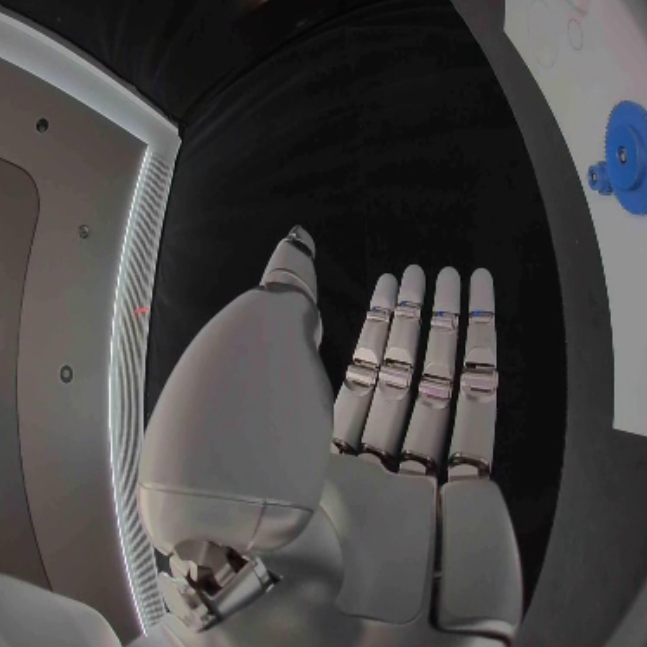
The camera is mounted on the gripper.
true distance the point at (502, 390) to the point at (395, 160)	0.488 meters
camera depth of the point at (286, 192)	0.663 meters
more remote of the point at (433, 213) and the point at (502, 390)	The point at (433, 213)
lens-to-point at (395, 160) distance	0.524 meters
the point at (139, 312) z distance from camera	0.969 meters
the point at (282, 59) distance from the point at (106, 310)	1.234 meters
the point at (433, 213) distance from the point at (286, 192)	0.422 meters
